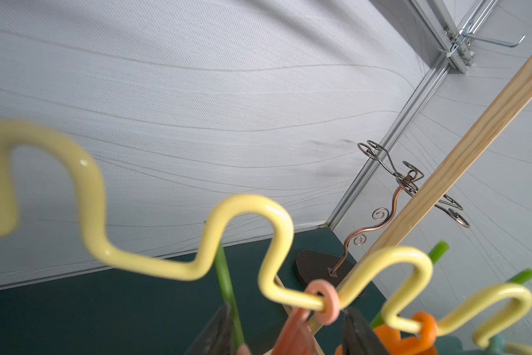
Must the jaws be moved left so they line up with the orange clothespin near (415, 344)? No
